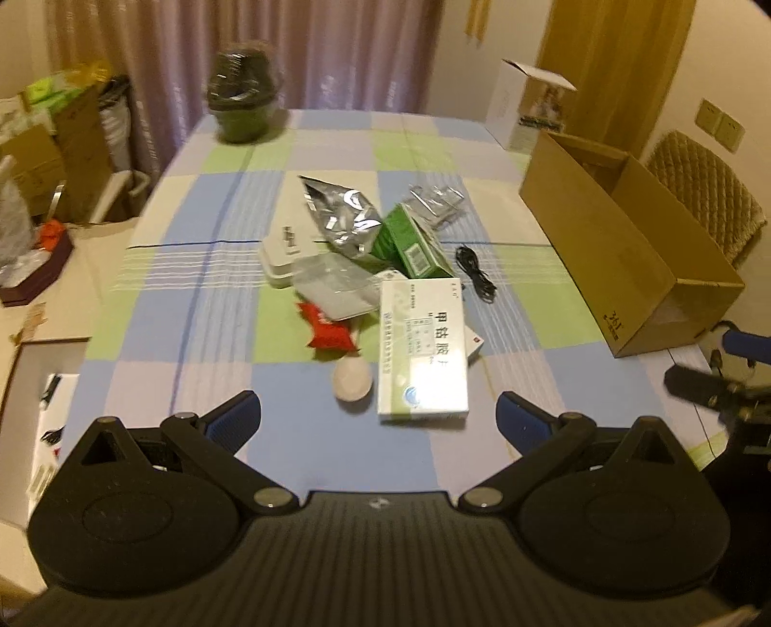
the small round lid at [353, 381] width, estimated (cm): 3.4
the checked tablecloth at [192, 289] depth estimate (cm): 36.2
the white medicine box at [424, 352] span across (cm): 7.2
